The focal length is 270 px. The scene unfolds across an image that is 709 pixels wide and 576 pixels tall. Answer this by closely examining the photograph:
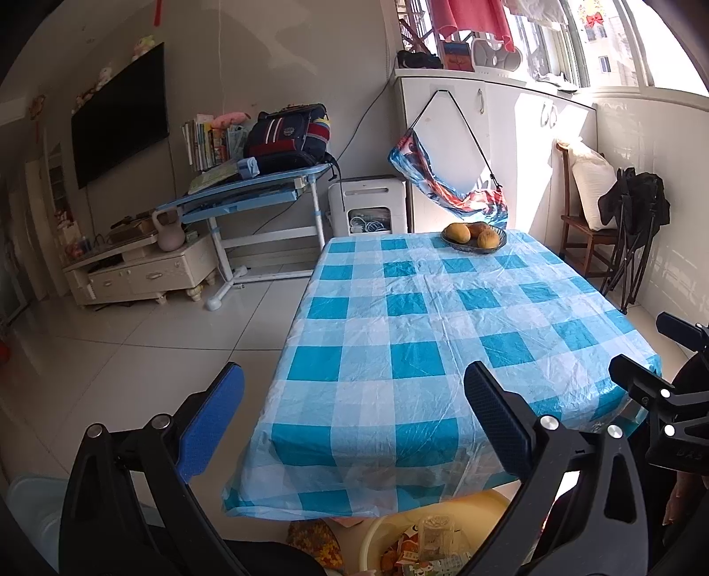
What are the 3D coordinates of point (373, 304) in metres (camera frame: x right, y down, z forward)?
(0.030, 0.025, 0.397)

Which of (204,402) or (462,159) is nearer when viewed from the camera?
(204,402)

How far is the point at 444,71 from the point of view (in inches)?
35.35

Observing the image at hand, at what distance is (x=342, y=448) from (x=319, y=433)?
0.97 inches

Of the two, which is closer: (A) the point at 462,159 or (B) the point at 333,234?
(A) the point at 462,159

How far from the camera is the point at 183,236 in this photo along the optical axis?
131.9cm

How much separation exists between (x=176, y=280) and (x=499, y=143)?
1.844 meters

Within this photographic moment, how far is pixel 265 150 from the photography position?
933 millimetres

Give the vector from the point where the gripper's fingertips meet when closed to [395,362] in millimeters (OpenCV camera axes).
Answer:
(47, 48, 159)

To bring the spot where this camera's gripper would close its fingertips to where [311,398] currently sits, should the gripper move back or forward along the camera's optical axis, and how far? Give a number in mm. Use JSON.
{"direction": "forward", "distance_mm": 124}

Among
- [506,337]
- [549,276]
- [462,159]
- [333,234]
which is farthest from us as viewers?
[333,234]

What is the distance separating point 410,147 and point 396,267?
2.726ft

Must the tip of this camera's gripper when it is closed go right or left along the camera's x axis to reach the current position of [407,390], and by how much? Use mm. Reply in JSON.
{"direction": "right", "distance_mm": 54}

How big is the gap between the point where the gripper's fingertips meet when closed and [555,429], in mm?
96

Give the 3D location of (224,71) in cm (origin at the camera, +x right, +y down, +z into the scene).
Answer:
(-73.9, -124.7, 107.5)

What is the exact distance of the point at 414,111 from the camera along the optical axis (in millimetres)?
1016

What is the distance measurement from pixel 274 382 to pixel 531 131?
1.504 metres

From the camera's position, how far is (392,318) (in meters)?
0.363

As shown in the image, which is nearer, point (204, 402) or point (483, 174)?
point (204, 402)

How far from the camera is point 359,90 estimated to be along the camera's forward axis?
1.162 m

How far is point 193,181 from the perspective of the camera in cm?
110.2

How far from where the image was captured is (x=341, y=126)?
1.269 m

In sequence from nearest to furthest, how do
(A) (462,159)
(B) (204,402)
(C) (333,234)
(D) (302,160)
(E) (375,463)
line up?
(B) (204,402), (E) (375,463), (D) (302,160), (A) (462,159), (C) (333,234)

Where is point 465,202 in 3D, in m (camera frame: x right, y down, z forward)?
(0.523, -0.394, 1.147)

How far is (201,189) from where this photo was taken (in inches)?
40.37

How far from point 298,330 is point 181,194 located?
65.20 inches

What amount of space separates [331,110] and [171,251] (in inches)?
45.70
